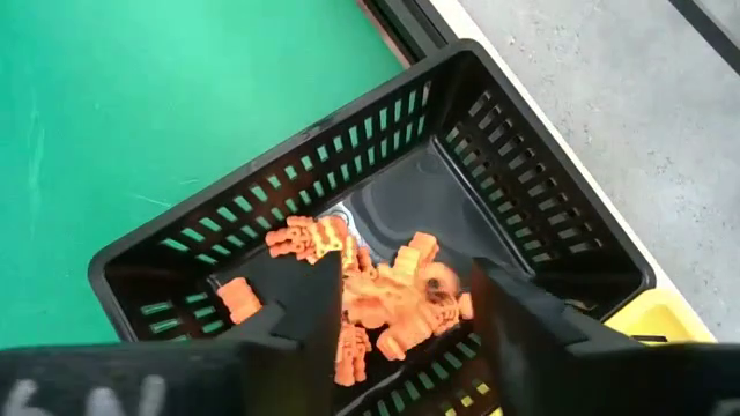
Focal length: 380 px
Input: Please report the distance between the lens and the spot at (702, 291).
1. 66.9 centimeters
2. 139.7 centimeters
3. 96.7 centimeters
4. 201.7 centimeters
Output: 3
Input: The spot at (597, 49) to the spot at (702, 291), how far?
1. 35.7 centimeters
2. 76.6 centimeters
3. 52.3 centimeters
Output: 2
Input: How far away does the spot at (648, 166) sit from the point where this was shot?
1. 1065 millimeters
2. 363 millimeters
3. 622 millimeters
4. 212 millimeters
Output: 1
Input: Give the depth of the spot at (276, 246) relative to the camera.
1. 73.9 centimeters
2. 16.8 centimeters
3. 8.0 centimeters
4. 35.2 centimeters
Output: 2
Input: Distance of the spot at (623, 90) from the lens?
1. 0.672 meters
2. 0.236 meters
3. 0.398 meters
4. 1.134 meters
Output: 4
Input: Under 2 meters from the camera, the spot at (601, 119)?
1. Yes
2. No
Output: 1
